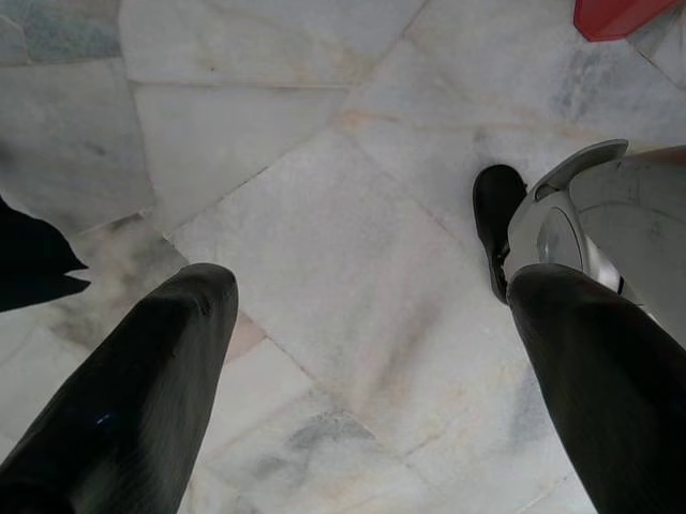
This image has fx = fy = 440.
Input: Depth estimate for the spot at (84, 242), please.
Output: Close to 0.709 meters.
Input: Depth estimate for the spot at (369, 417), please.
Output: Close to 0.677 meters.
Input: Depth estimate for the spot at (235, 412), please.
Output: Close to 0.717 meters.
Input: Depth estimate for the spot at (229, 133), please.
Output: Close to 0.627 meters.
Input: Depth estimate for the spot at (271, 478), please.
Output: Close to 0.730 meters.
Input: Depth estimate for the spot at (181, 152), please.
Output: Close to 0.646 meters.
